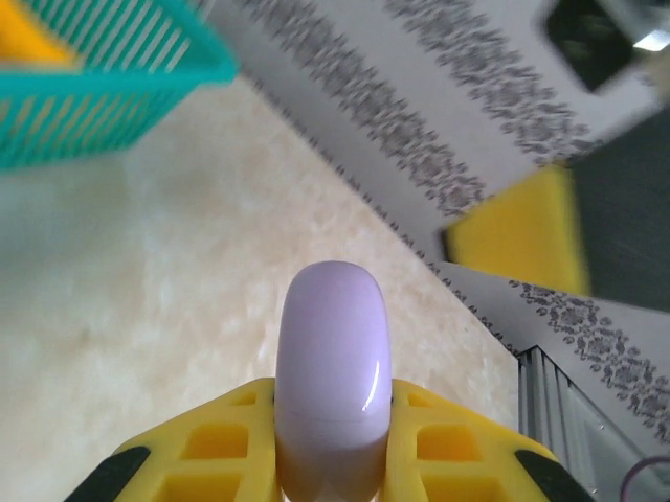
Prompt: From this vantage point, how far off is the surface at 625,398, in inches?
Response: 23.8 inches or so.

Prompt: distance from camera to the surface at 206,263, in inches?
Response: About 12.4 inches.

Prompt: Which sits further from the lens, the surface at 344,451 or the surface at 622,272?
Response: I'd go with the surface at 622,272.

